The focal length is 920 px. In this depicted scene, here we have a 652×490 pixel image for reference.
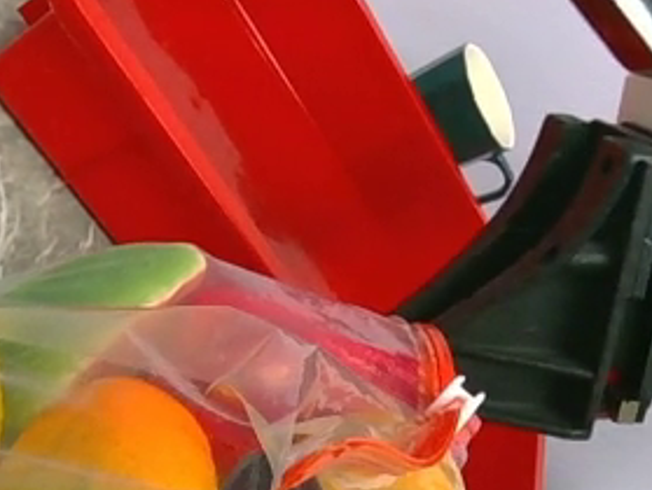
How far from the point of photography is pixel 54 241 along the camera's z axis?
420 millimetres

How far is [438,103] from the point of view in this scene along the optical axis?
2.229ft

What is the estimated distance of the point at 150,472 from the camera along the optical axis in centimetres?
18.3

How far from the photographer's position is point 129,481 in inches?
7.10

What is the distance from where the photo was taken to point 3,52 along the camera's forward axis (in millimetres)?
407

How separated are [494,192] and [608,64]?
16.6 cm

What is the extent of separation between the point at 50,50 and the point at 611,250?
250 mm

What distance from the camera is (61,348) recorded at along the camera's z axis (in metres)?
0.210

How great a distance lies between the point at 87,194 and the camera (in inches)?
17.25

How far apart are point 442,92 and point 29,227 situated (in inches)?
14.16

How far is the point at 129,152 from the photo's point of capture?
16.83 inches

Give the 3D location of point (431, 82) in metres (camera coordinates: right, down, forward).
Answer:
(0.077, -0.116, 0.689)

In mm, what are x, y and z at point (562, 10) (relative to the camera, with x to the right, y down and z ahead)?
(201, -197, 811)

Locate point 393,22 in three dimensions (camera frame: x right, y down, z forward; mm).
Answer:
(62, -200, 869)

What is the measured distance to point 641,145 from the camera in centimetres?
28.9

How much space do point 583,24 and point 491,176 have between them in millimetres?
160
